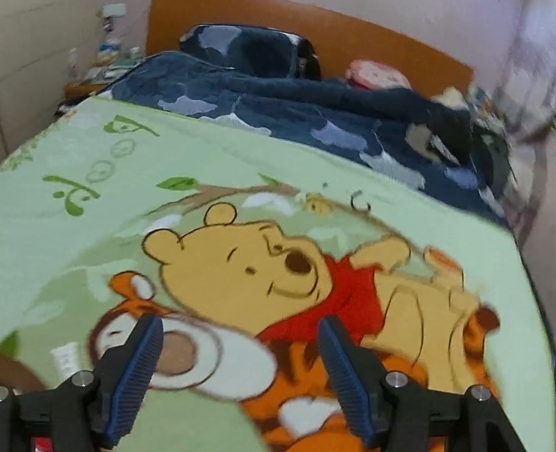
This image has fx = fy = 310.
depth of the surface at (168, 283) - 48.4 cm
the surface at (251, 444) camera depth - 32.9 cm
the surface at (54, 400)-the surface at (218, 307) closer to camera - the surface at (54, 400)
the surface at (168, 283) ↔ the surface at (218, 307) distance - 9.6 cm
